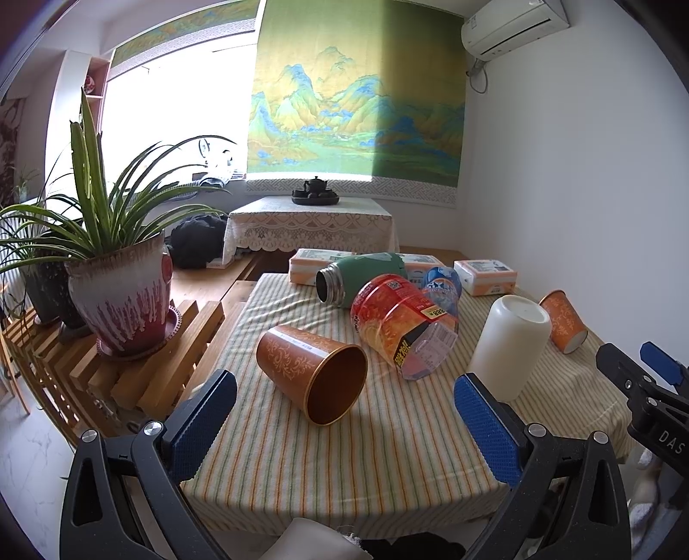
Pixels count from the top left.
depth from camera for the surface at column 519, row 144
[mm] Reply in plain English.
From the viewpoint of this photo, the surface at column 519, row 144 is 1029 mm away.
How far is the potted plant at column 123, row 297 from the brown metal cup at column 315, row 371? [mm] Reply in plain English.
A string stretched from the potted plant at column 123, row 297 to the brown metal cup at column 315, row 371 would measure 235 mm.
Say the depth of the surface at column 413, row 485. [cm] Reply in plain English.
From the lens, the surface at column 413, row 485 is about 15.7 cm away.
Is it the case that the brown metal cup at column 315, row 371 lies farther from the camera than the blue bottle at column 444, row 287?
no
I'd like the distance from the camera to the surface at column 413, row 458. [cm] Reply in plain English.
From the lens, the surface at column 413, row 458 is about 17.9 cm away.
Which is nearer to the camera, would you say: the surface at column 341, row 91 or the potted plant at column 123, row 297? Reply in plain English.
The surface at column 341, row 91 and the potted plant at column 123, row 297 differ in depth, and the closer of them is the potted plant at column 123, row 297.
